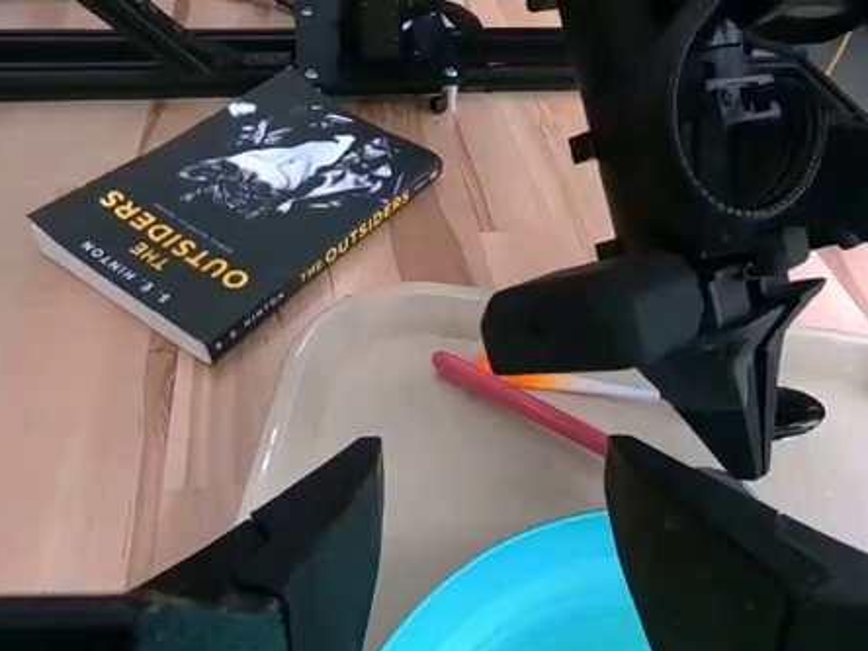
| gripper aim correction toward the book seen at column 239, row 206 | Left by 133 mm, up by 6 mm |
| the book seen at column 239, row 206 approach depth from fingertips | 287 mm |
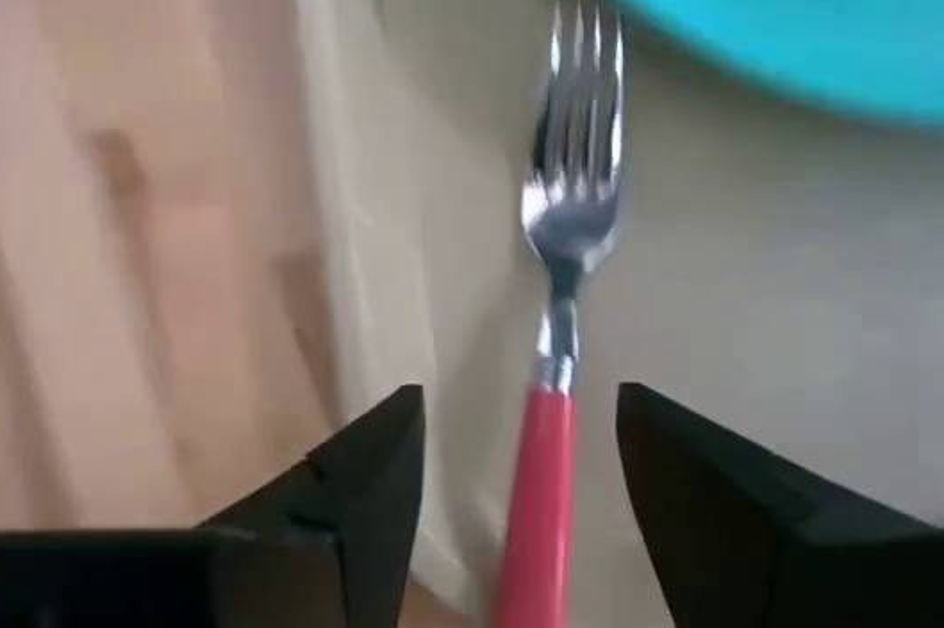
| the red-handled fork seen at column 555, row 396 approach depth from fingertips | 45 mm |
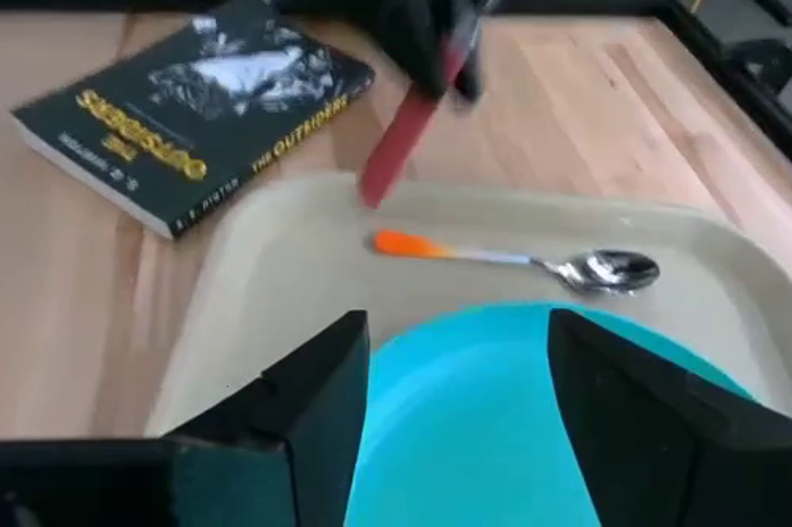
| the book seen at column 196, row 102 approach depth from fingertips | 274 mm |
